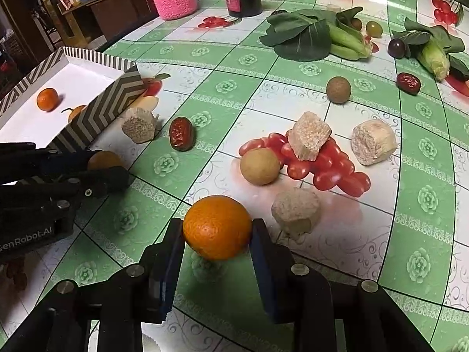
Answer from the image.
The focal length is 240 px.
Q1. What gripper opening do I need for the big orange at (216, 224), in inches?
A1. Approximately 1.3 in.

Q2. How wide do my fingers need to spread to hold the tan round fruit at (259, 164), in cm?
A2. Approximately 2.4 cm.

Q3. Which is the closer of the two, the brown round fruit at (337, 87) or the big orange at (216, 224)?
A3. The big orange.

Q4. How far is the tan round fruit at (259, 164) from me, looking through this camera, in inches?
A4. Approximately 5.6 in.

